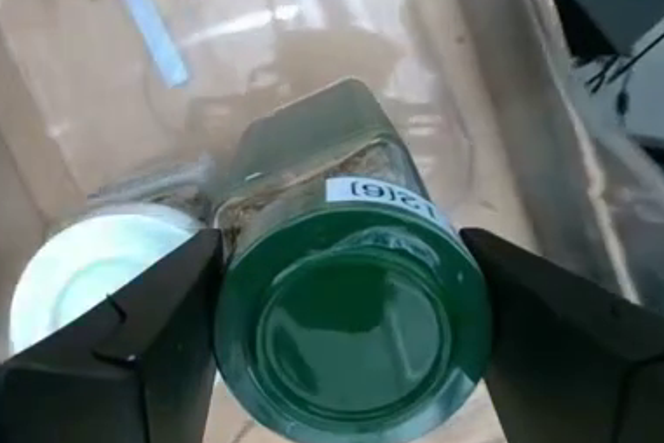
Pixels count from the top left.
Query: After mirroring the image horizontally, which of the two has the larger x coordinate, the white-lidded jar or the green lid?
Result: the white-lidded jar
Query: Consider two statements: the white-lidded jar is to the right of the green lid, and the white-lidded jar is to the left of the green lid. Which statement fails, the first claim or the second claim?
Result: the first claim
